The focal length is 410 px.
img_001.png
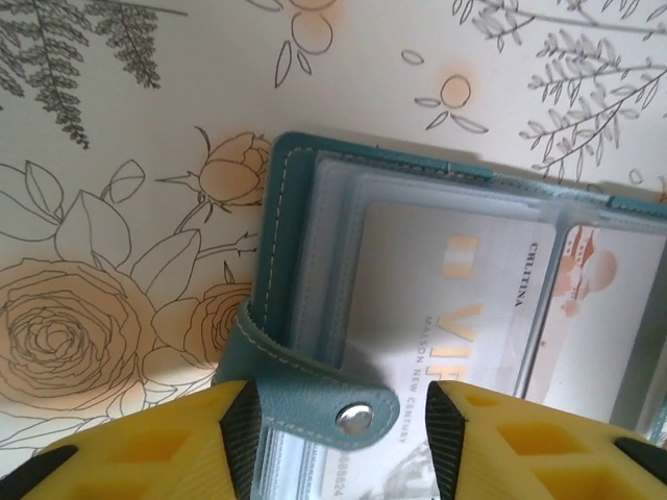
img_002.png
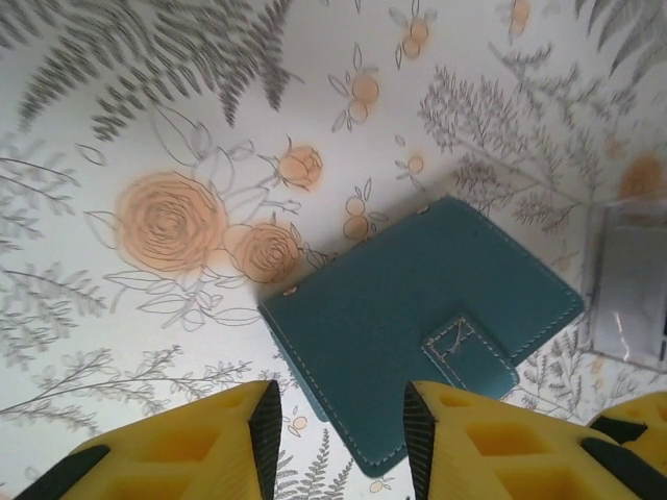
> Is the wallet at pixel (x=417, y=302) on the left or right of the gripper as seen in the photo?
Hmm, right.
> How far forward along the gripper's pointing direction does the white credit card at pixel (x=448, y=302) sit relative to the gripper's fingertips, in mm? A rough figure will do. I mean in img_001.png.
The white credit card at pixel (x=448, y=302): 20 mm.
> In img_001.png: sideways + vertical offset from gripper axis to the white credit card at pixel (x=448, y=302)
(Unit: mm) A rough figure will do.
27 mm to the right and 14 mm up.
